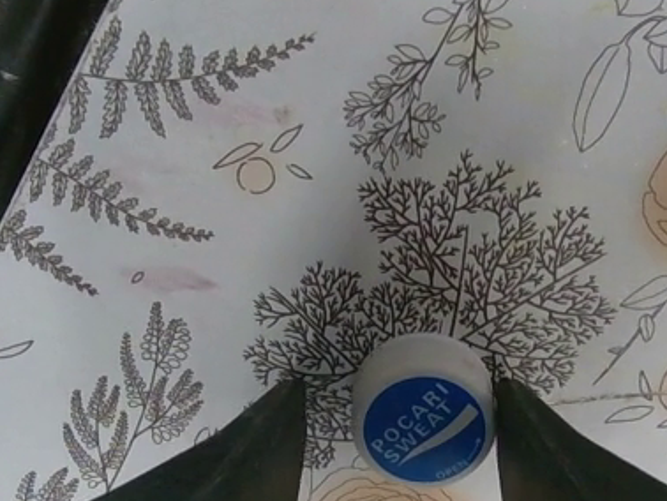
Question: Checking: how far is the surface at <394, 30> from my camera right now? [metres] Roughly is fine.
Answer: 0.13

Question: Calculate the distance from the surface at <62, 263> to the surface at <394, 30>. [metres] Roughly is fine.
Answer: 0.08

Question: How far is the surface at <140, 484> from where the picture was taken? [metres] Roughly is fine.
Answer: 0.09

